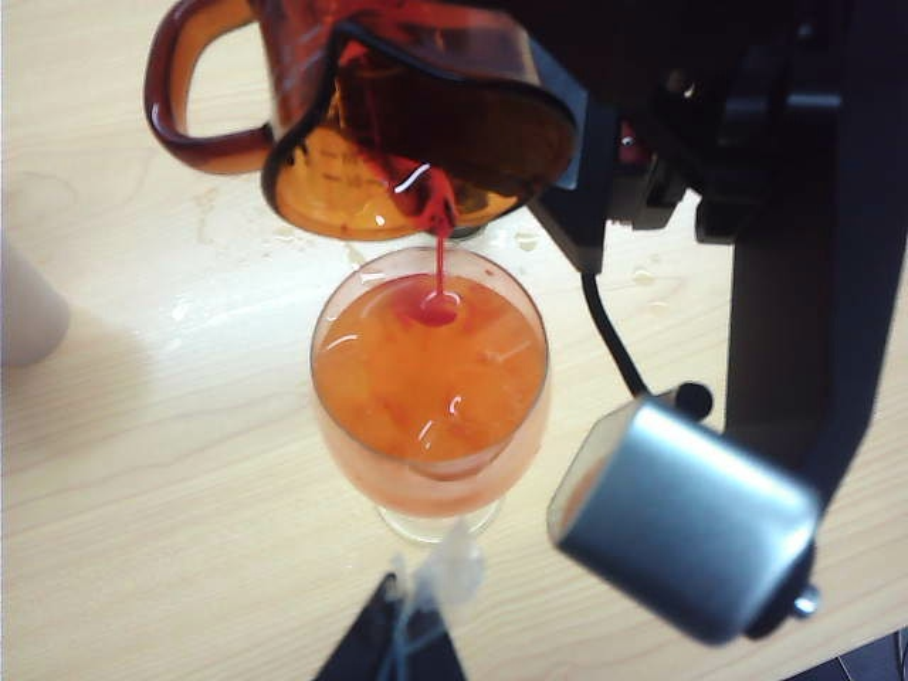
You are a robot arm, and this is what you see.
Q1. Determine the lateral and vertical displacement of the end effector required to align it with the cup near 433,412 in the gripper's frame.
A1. left: 0.1 cm, then down: 2.8 cm

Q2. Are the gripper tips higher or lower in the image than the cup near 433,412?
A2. lower

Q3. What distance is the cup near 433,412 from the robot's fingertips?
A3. 9.1 cm

